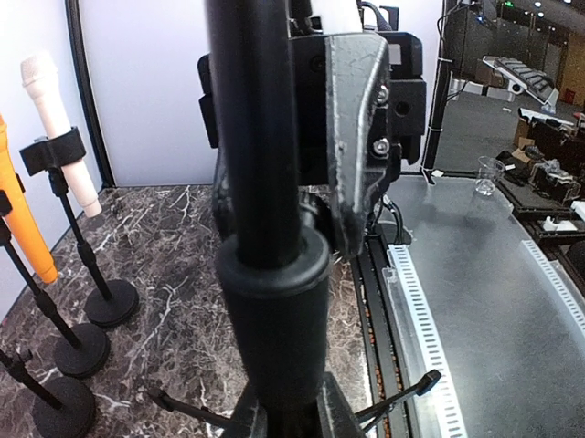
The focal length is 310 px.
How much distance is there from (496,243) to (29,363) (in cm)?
99.9

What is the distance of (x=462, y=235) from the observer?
655mm

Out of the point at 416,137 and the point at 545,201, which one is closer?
the point at 416,137

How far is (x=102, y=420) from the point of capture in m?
0.330

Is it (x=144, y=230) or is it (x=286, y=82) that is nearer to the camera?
(x=286, y=82)

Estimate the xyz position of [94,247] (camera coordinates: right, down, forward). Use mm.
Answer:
(-446, 64, 641)

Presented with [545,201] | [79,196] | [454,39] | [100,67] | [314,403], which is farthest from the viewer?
[545,201]

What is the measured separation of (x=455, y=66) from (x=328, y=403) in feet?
2.966

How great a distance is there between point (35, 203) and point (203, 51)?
571mm

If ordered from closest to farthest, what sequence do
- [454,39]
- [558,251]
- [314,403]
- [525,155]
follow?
[314,403] → [558,251] → [454,39] → [525,155]

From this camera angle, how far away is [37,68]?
0.254 m

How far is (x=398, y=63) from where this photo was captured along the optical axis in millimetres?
114

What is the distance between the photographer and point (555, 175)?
221.7 cm

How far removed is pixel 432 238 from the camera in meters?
0.650

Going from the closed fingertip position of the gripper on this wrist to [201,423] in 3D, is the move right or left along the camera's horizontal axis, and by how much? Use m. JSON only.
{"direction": "left", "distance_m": 0.113}

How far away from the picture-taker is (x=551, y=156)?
2533 mm

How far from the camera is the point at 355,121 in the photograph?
0.251 feet

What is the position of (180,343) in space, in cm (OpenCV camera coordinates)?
(-16.5, 19.5, 45.2)

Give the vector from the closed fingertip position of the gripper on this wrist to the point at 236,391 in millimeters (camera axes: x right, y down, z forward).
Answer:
(-70, 183, 297)

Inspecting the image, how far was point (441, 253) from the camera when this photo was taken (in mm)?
610

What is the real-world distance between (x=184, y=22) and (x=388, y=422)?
93.9cm

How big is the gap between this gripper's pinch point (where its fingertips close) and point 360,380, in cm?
36.8

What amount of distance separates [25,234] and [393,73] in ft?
1.259

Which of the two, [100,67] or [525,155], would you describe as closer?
[100,67]

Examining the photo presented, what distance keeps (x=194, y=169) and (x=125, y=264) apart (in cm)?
41.1

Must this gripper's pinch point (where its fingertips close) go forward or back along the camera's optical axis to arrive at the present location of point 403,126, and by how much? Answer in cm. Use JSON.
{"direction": "forward", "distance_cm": 3.7}

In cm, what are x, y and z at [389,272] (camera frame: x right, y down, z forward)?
(19.9, 9.9, 57.1)
